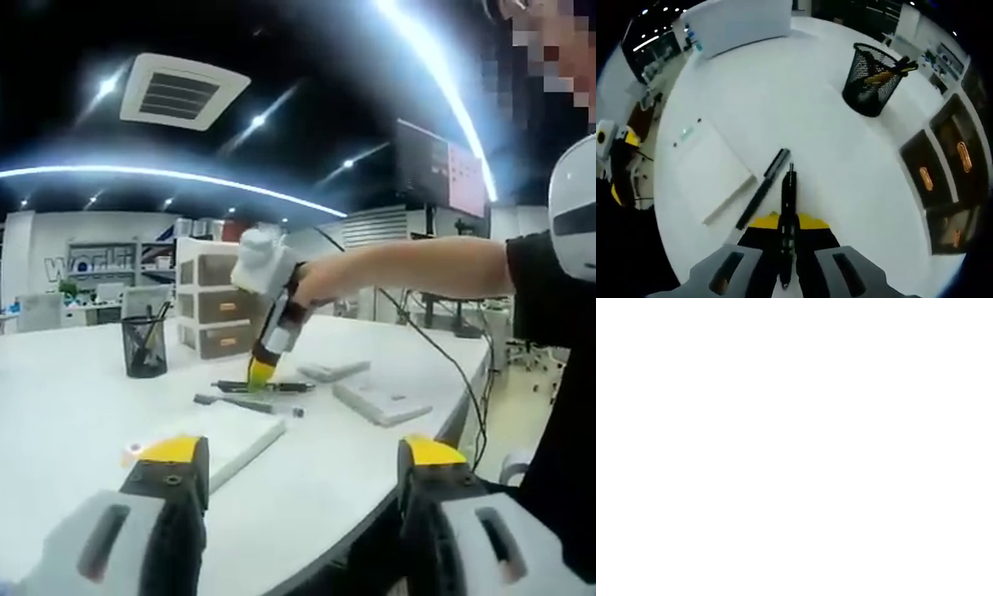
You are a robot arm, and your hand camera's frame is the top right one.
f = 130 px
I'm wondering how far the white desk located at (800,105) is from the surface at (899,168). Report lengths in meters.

0.183 m.

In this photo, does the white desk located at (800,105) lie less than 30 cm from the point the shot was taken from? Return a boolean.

True

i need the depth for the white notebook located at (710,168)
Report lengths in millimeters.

138 mm.

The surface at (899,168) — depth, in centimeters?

14.5 cm.

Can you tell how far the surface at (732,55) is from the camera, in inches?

12.3 in.

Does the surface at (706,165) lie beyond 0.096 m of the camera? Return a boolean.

True

